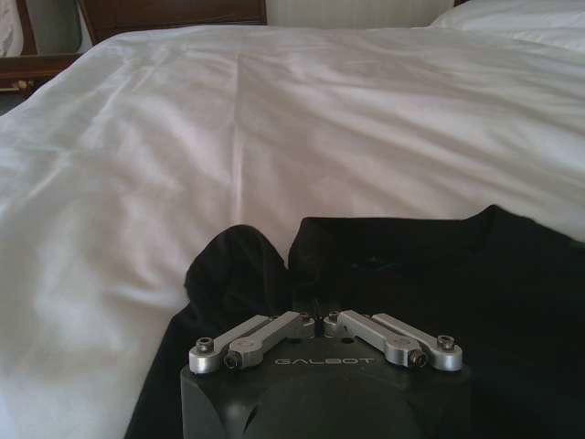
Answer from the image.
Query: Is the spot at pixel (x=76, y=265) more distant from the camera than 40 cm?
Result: no
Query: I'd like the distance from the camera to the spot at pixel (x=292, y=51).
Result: 76.8 cm
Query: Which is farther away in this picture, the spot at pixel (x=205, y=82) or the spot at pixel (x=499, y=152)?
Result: the spot at pixel (x=205, y=82)
